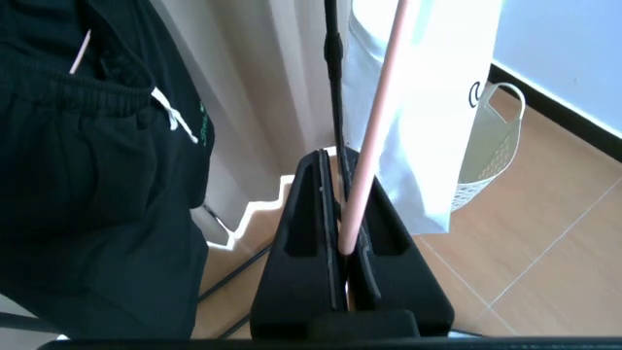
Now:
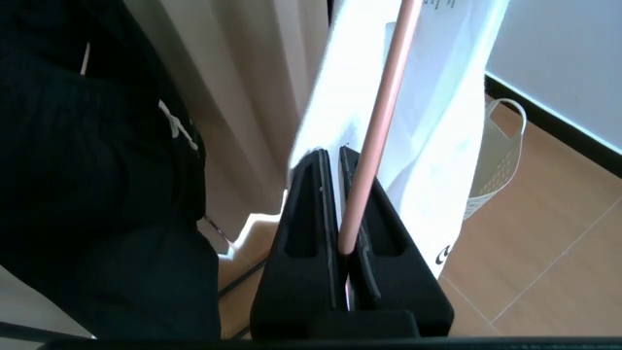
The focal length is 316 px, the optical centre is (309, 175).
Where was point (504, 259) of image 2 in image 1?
[503, 243]
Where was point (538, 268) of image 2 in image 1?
[536, 251]
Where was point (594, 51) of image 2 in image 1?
[593, 32]
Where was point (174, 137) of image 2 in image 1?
[172, 129]
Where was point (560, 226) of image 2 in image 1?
[558, 209]
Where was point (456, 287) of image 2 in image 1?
[453, 270]
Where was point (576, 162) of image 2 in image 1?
[574, 146]
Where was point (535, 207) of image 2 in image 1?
[533, 191]
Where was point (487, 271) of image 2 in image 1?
[485, 255]
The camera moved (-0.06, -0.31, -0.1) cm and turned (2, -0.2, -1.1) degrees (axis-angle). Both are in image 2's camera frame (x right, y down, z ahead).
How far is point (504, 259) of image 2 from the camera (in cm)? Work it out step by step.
Match in image 1: (503, 243)
Lens distortion: small
Corrected for the turn = (503, 243) rotated by (-2, 0.2, 1.1) degrees = (505, 259)
Shift in x = 505 - 504 = 1 px, too small to triangulate
Depth: about 114.0 cm
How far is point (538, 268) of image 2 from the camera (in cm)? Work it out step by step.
Match in image 1: (536, 251)
Lens distortion: small
Corrected for the turn = (536, 251) rotated by (-2, 0.2, 1.1) degrees = (538, 267)
Shift in y = 267 - 268 = -1 px, too small to triangulate
Depth: about 110.8 cm
